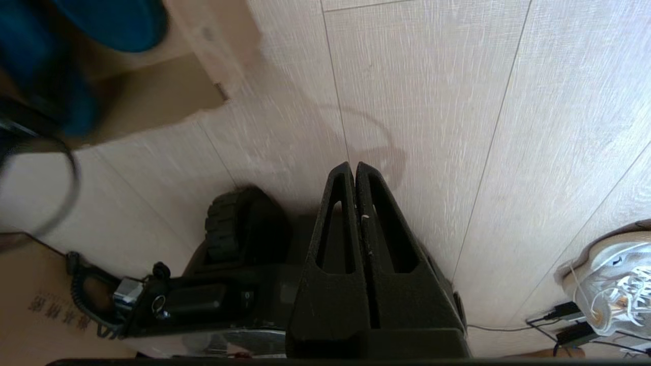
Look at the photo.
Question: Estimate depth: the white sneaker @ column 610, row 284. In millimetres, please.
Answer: 587 millimetres.

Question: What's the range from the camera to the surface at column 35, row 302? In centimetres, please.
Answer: 79.6 centimetres.

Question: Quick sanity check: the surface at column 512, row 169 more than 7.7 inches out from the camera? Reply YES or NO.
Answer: YES.

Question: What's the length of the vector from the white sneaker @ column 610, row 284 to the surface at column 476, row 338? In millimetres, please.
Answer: 570 millimetres.

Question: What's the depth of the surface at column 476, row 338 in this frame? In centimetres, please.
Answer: 105.8 centimetres.

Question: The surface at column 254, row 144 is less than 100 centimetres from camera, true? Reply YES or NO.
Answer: YES.

